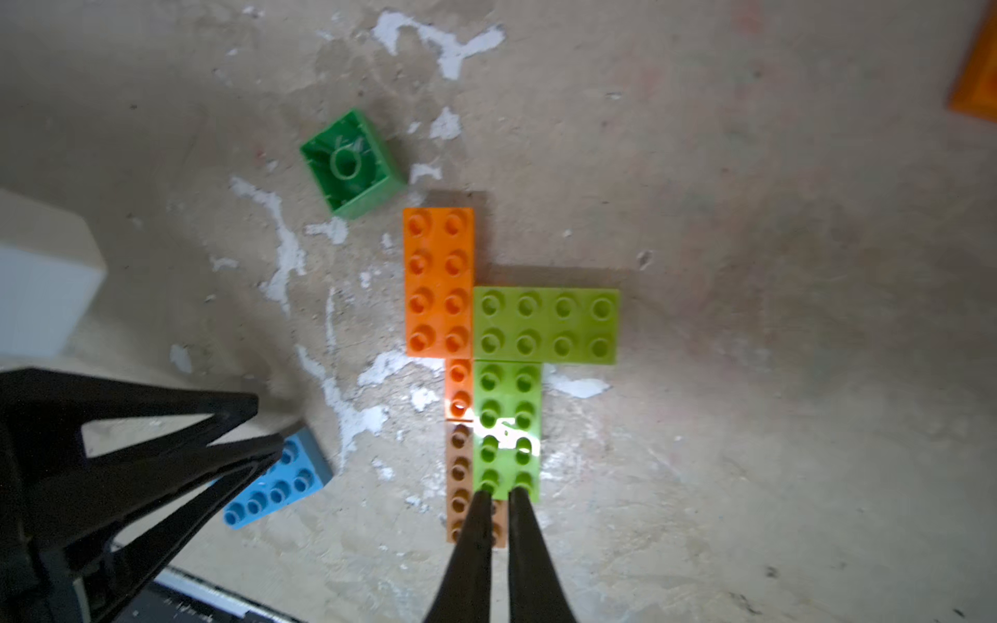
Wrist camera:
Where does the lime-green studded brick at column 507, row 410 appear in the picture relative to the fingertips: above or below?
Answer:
The lime-green studded brick at column 507, row 410 appears above the fingertips in the picture.
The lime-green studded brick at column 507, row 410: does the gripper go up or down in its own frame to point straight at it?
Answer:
It's down in the gripper's frame.
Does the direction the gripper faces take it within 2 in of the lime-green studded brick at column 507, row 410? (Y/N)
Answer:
Y
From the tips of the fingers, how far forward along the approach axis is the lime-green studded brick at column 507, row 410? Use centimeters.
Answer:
6.3 cm or so.
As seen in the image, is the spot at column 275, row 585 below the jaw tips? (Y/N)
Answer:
Y.
